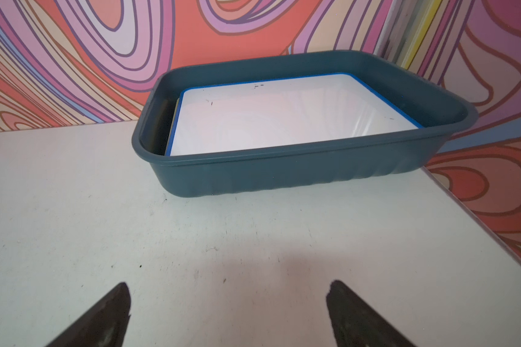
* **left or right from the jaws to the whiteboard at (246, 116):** Right.
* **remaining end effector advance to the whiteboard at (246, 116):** 24.0 cm.
